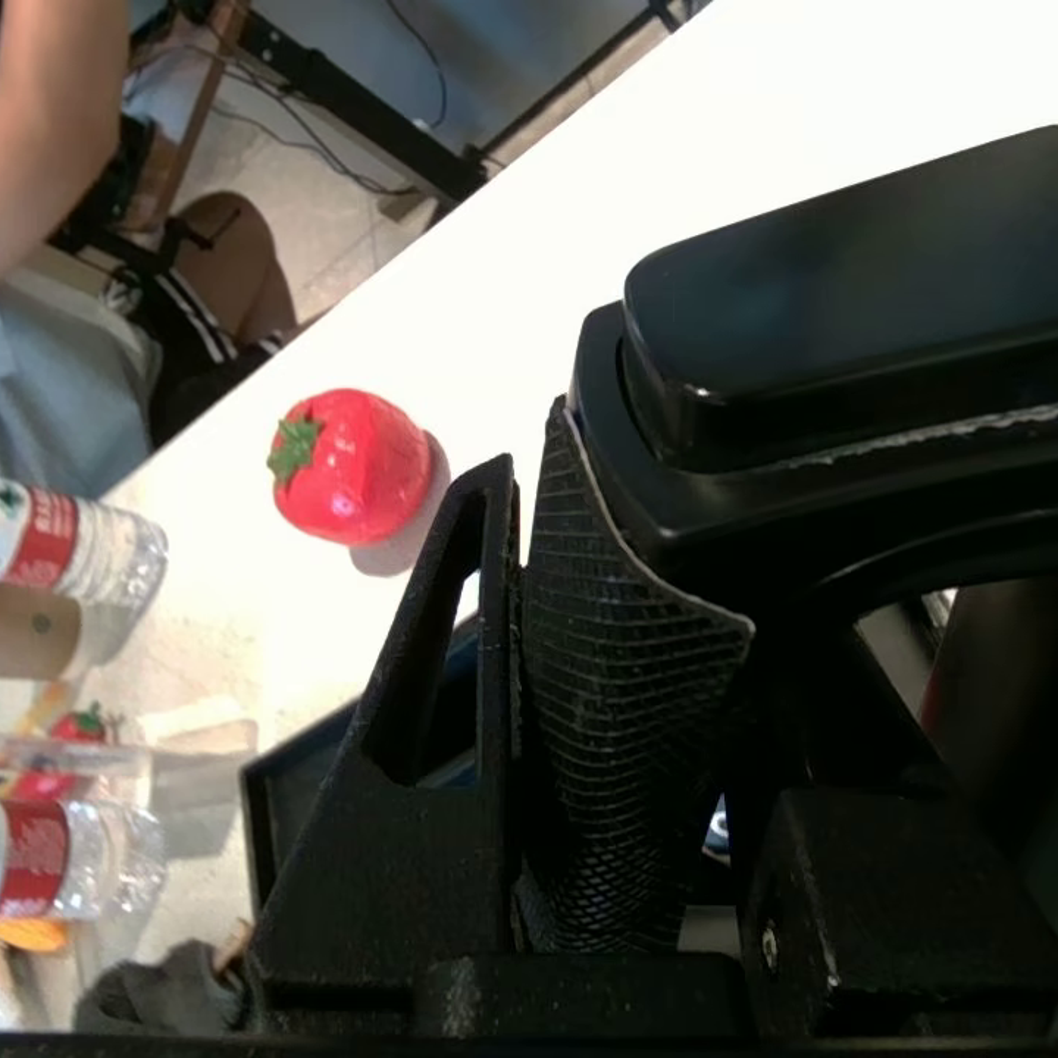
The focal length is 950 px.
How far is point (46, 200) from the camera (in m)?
0.74
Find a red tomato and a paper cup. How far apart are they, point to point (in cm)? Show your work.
Red tomato: pixel (348, 460), depth ≈ 43.7 cm
Paper cup: pixel (2, 629), depth ≈ 62.5 cm
Offset in the image plane ≈ 28.2 cm
Depth offset = 62.5 - 43.7 = 18.8 cm
Distance = √(offset in the image plane² + depth offset²) = √(28.2² + 18.8²) = 33.9 cm
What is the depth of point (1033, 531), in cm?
7.7
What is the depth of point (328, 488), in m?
0.44
